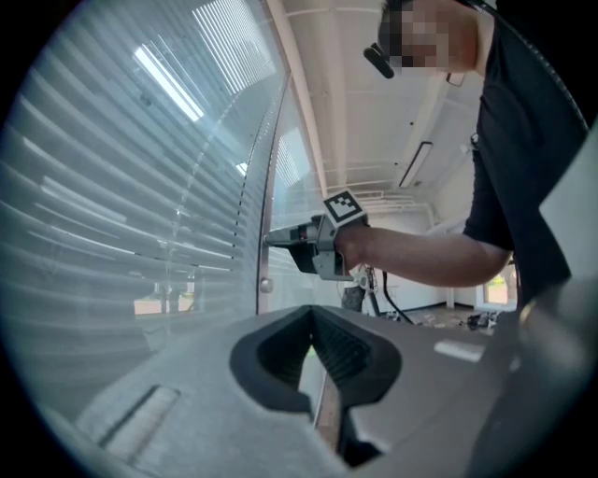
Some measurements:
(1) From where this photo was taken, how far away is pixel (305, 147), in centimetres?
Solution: 113.0 cm
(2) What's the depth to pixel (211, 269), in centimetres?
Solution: 18.8 cm
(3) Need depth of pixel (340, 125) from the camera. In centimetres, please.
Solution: 201.7 cm
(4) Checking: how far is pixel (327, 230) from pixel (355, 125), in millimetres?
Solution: 2751 mm
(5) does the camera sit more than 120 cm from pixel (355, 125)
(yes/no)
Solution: Yes
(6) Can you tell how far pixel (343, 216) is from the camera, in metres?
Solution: 0.237 m
